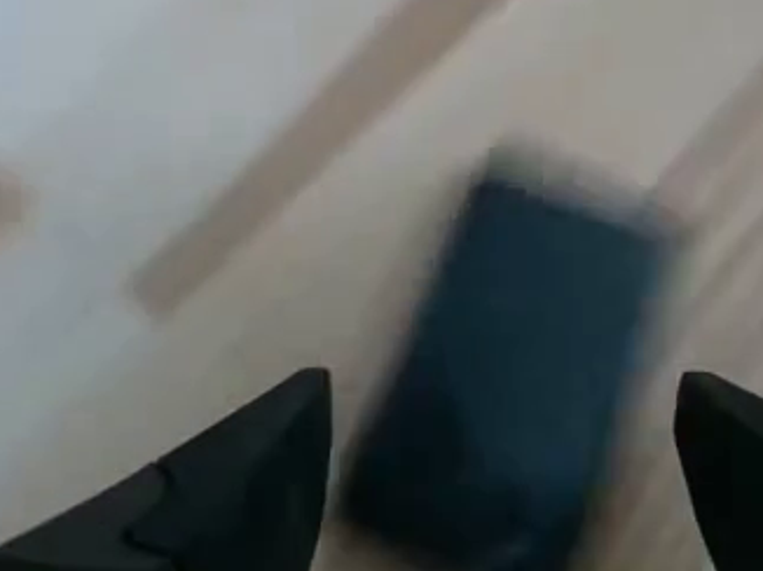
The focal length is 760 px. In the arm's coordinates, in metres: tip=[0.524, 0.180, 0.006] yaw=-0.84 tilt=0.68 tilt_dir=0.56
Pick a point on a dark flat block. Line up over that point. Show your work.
Dark flat block: at (516, 387)
Spot straight below the gripper: (508, 404)
Offset right in the picture ≈ 0.001 m
Offset up in the picture ≈ 0.003 m
Picture right, in the arm's axes = (cos(yaw), sin(yaw)) = (cos(-0.84), sin(-0.84)) = (0.667, -0.745)
Picture up, in the arm's axes = (-sin(yaw), cos(yaw)) = (0.745, 0.667)
Move = offset right × picture right + offset up × picture up = 0.001 × (0.667, -0.745) + 0.003 × (0.745, 0.667) = (0.003, 0.001) m
Goal = tip + move = (0.524, 0.180) + (0.003, 0.001) = (0.527, 0.181) m
Length of the move = √(0.003² + 0.001²) = 0.003 m
Lined up before moving (within 0.02 m)? 0.003 < 0.02, so yes
